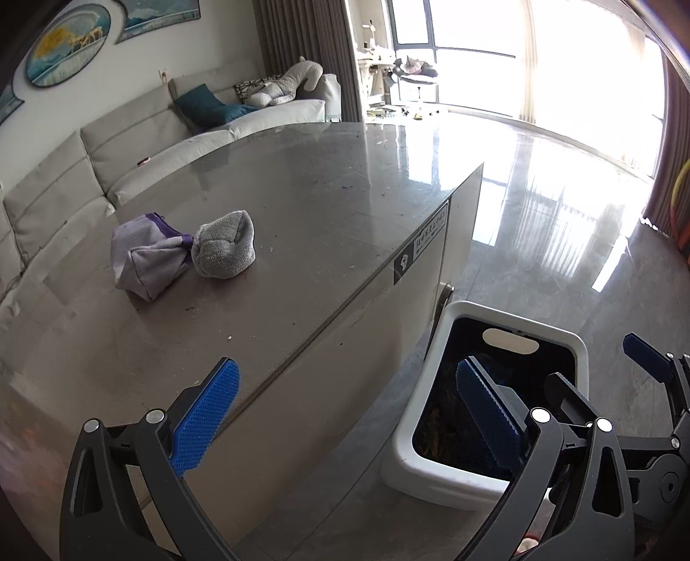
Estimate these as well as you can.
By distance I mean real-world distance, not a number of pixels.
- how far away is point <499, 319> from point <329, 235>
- 22.7 cm.
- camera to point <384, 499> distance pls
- 37.1 cm.
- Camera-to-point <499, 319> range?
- 28.5 cm.
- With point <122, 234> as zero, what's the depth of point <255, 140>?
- 34.1 cm.
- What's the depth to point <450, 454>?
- 36.6 cm.
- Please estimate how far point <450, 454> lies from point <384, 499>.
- 15.0 cm.
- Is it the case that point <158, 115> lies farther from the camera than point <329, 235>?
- Yes.
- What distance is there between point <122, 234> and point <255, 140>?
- 47.2 cm.
